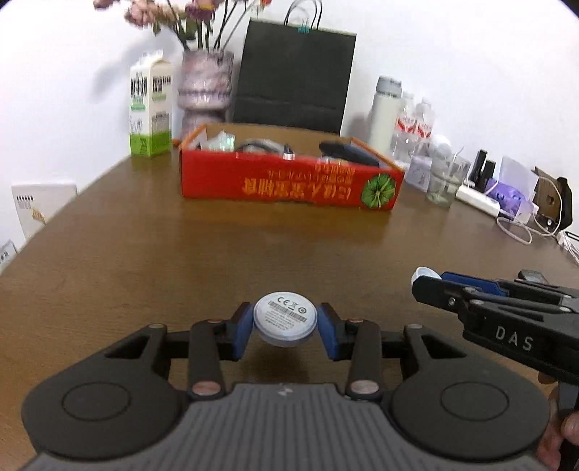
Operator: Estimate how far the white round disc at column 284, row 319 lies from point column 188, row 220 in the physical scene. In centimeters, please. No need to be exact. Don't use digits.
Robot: twenty-one centimetres
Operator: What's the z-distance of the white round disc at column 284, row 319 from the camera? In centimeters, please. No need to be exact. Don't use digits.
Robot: fourteen centimetres
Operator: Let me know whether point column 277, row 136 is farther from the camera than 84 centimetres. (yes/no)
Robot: no
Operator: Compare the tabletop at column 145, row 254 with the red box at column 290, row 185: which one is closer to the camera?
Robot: the tabletop
